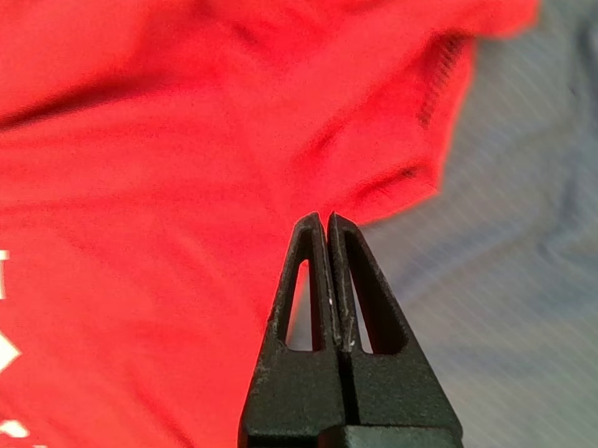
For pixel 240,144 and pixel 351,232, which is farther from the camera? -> pixel 240,144
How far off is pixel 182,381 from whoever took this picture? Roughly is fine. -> 0.21 m
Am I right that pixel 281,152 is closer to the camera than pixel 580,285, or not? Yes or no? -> yes
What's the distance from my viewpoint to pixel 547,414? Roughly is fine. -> 0.24 m
